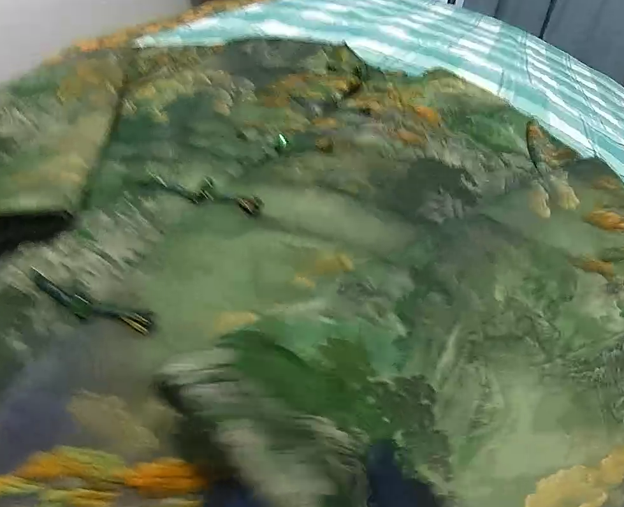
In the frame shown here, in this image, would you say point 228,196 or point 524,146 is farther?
point 524,146

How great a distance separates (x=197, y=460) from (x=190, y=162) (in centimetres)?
21.4

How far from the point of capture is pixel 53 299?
16.6cm

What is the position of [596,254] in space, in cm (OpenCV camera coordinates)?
(16.5, -1.0, 18.8)

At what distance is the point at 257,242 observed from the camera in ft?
0.66

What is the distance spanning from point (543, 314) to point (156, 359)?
17.0 cm

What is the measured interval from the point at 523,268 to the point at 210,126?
0.27 metres

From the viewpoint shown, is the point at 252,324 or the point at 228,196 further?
the point at 228,196

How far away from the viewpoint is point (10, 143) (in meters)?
0.25

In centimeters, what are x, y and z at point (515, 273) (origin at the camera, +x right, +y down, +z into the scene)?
(10.0, 0.6, 17.8)

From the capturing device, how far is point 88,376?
0.442 feet

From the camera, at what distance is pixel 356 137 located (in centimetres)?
32.3

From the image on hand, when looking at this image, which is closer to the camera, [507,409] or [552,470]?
[552,470]

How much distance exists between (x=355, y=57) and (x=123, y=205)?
37.1 cm

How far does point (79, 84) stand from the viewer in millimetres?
326

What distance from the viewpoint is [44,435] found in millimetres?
111

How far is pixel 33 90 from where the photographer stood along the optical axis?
29.5 centimetres

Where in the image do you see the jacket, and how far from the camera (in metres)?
(390,222), 0.230 metres
